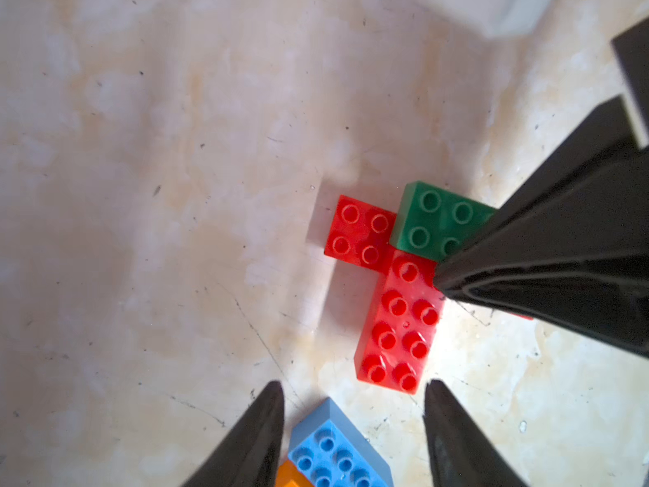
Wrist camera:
**Question:** Depth estimate for pixel (x=24, y=59), please. Reply in plain English.
**Answer:** The depth of pixel (x=24, y=59) is 158 mm.

**Question:** Depth estimate for pixel (x=402, y=219), please. Reply in plain English.
**Answer:** The depth of pixel (x=402, y=219) is 134 mm.

**Question:** Depth estimate for pixel (x=522, y=322), please. Reply in plain English.
**Answer:** The depth of pixel (x=522, y=322) is 168 mm.

